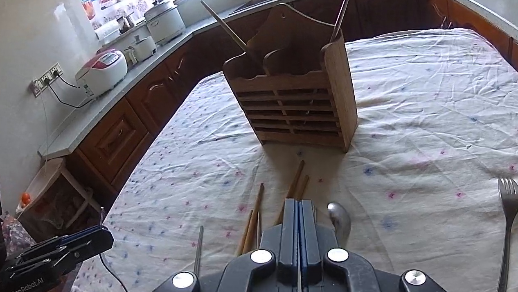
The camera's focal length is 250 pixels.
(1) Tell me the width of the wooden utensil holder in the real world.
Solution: To fit around the wooden utensil holder, the fingers should spread 6.7 inches.
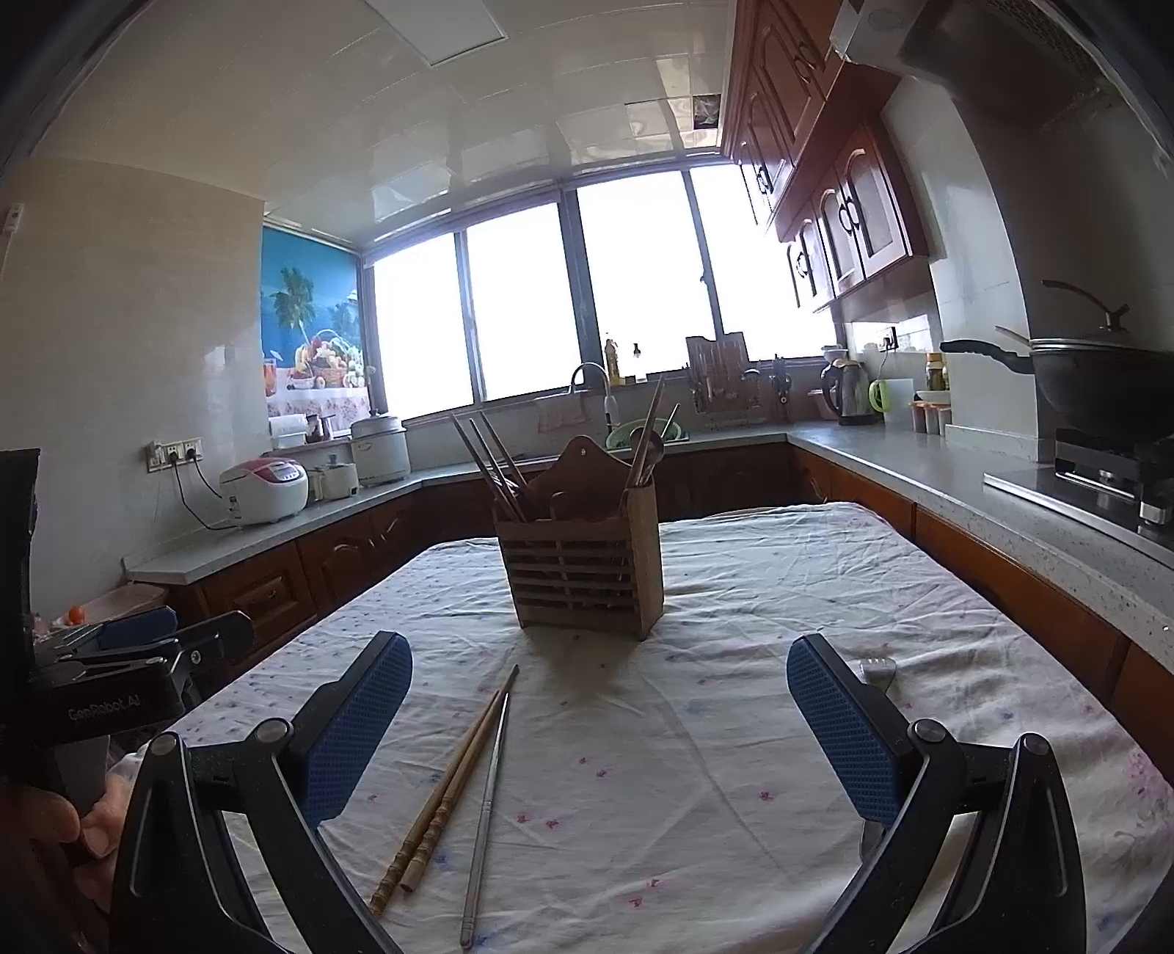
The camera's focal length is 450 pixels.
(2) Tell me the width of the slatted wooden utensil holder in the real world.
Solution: To fit around the slatted wooden utensil holder, the fingers should spread 6.2 inches.
